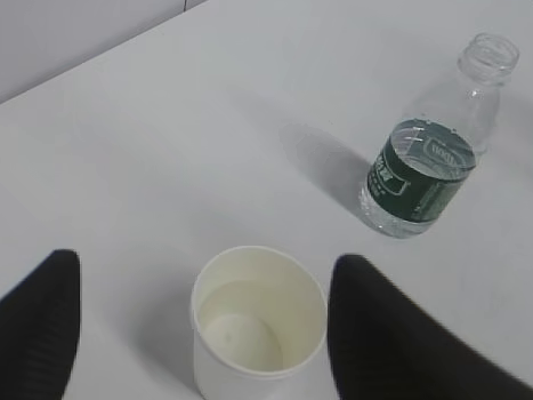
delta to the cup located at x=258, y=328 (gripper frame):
Right by 1.3 inches, down by 7.3 inches, forward by 7.8 inches
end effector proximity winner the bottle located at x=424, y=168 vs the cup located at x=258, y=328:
The cup
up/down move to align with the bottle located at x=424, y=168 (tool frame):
Down by 3.9 inches
